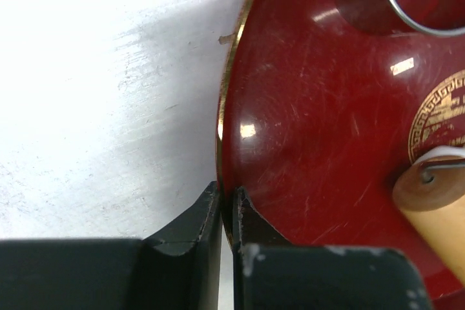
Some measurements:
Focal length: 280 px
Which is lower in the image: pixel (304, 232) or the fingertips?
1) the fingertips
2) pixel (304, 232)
2

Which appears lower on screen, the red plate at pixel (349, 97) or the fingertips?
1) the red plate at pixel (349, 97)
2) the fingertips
2

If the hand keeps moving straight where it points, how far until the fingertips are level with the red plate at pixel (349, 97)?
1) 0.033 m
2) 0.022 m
1

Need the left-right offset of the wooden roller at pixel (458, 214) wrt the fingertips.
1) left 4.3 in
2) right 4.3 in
2

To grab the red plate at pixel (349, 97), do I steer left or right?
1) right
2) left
1

